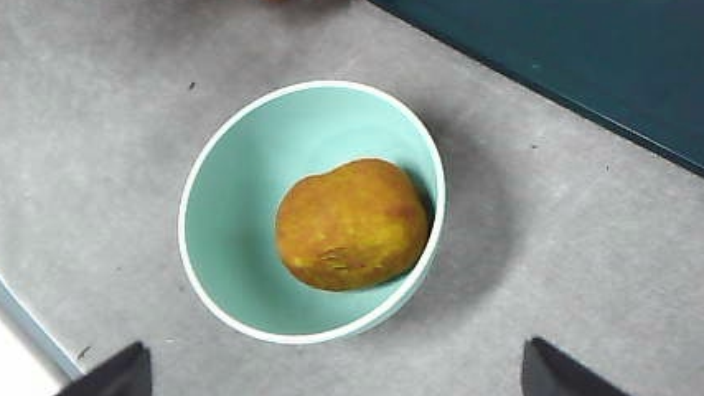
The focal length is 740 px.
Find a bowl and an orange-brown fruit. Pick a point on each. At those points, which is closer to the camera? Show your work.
Bowl: at (305, 129), depth ≈ 36.5 cm
Orange-brown fruit: at (352, 221), depth ≈ 31.7 cm
Compare the depths: 31.7 < 36.5
Closer to the camera: orange-brown fruit
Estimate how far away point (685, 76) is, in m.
0.34
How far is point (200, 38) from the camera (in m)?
0.44
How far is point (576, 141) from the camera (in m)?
0.35
